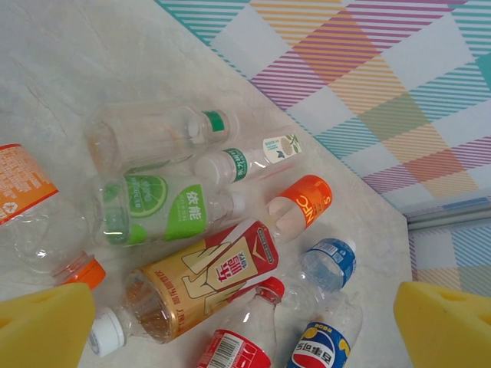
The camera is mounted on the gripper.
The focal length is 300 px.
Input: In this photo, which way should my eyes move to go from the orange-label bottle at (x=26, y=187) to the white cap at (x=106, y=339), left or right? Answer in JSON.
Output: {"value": "right"}
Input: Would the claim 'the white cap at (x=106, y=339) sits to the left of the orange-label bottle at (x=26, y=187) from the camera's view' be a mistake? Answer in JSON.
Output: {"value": "yes"}
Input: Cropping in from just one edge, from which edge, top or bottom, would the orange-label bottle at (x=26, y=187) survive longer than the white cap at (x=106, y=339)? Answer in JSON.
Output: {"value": "bottom"}
